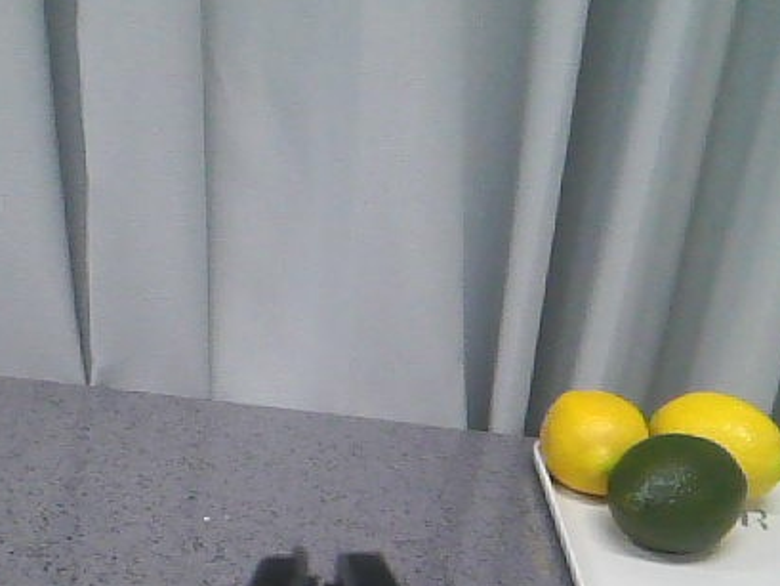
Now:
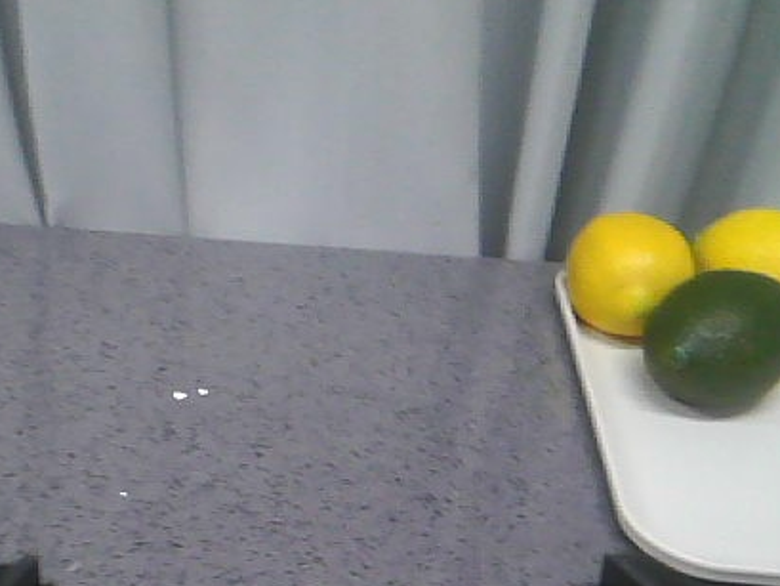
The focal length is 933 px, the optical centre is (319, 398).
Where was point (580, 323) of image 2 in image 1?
[555, 482]
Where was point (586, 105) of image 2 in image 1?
[556, 307]
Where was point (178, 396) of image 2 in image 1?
[205, 518]
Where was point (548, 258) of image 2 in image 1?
[526, 433]
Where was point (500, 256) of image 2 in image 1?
[485, 429]
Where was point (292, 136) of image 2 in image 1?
[309, 318]
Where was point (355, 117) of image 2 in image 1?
[363, 305]
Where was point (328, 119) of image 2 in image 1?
[340, 305]
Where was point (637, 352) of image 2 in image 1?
[605, 508]
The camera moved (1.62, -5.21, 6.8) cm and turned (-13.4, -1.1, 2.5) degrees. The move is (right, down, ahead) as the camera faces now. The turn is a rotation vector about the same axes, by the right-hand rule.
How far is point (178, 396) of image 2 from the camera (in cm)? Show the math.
Match in image 1: (205, 518)
Lens distortion: small
Corrected for the turn = (205, 518) rotated by (13.4, 1.1, -2.5) degrees = (224, 303)
Shift in y = 303 - 396 = -93 px
Pixels from centre = 303 - 398 = -95 px
Depth = (focal length * move down - pixels from centre * move ahead) / shift = (933 * (-5.21) - (-95) * 6.8) / (-93) = (-4860.93 - (-646)) / (-93) = -4214.93 / (-93) = 45.3 cm
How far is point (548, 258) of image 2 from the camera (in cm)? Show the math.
Match in image 1: (526, 433)
Lens distortion: small
Corrected for the turn = (526, 433) rotated by (13.4, 1.1, -2.5) degrees = (546, 202)
Shift in y = 202 - 258 = -56 px
Pixels from centre = 202 - 398 = -196 px
Depth = (focal length * move down - pixels from centre * move ahead) / shift = (933 * (-5.21) - (-196) * 6.8) / (-56) = (-4860.93 - (-1332.8)) / (-56) = -3528.13 / (-56) = 63.0 cm
